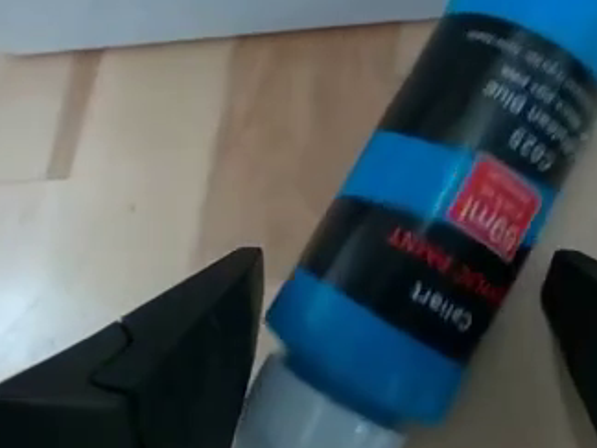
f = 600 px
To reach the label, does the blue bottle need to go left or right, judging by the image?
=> Right
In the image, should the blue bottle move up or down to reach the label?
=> Up
